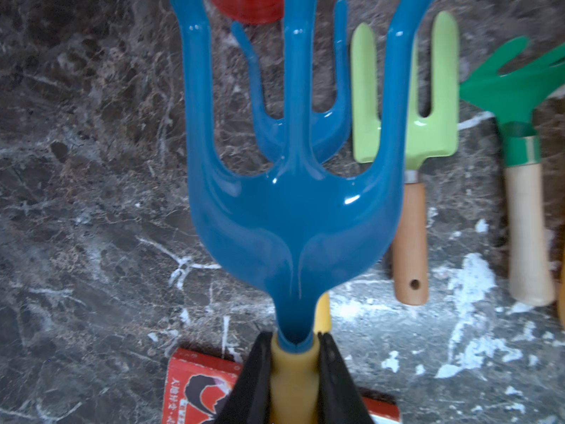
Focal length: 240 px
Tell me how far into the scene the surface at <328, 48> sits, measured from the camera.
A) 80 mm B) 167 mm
B
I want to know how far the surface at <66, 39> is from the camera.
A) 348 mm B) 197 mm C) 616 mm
B
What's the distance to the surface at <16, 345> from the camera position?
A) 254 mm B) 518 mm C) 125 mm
A
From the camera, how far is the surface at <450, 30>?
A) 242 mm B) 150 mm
B
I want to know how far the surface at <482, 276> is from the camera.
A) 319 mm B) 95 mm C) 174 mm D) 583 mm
C
